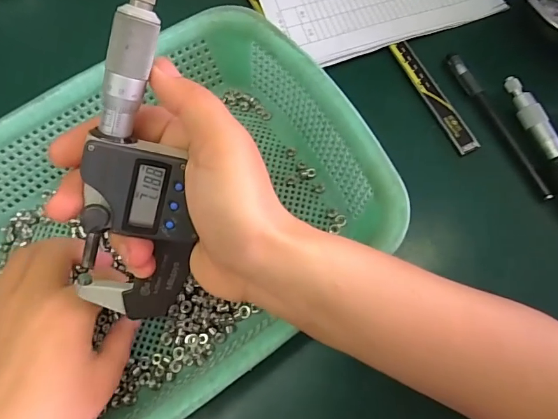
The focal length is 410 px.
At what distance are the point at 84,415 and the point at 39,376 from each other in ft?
0.099

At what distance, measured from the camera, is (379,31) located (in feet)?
1.142

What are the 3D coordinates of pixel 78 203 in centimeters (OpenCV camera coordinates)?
(-9.0, -0.4, 19.0)

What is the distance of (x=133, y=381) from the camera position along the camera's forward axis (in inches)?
11.52

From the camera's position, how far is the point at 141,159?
0.595ft

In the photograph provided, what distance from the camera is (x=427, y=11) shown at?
0.352 meters

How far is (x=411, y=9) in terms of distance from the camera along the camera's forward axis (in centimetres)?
35.4

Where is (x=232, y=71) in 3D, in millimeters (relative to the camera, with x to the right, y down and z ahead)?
(-38, -115, 332)

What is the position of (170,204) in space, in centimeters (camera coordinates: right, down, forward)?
(-5.0, -0.3, 19.2)

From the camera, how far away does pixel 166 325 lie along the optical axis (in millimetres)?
306

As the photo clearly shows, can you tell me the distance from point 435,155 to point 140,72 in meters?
0.249

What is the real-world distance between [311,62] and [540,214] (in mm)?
209

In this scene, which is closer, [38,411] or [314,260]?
[314,260]

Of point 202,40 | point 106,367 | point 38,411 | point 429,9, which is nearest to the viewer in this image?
point 38,411

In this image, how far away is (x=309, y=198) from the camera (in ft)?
1.046

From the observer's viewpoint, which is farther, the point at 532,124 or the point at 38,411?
the point at 532,124

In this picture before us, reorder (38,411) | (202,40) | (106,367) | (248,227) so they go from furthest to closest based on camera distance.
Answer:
1. (202,40)
2. (106,367)
3. (38,411)
4. (248,227)

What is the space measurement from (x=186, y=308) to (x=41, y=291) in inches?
3.93

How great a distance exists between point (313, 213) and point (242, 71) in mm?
129

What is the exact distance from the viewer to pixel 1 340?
0.224 metres

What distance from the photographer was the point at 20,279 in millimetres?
238

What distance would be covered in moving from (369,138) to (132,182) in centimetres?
14.3

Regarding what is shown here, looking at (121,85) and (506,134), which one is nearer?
(121,85)
